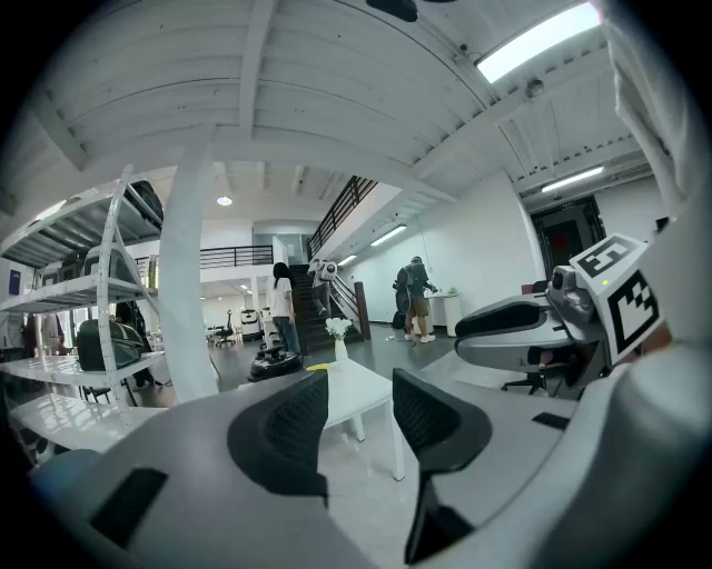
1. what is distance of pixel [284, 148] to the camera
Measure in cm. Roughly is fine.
It's about 123 centimetres away.
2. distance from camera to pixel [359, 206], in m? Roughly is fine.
Close to 3.22 metres.
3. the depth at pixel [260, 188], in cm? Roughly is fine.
Close to 587 centimetres.
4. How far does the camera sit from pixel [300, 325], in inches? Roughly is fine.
About 118 inches.
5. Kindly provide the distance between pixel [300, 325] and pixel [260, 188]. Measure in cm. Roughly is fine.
Roughly 641 centimetres in a straight line.
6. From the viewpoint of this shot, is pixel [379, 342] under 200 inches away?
Yes.
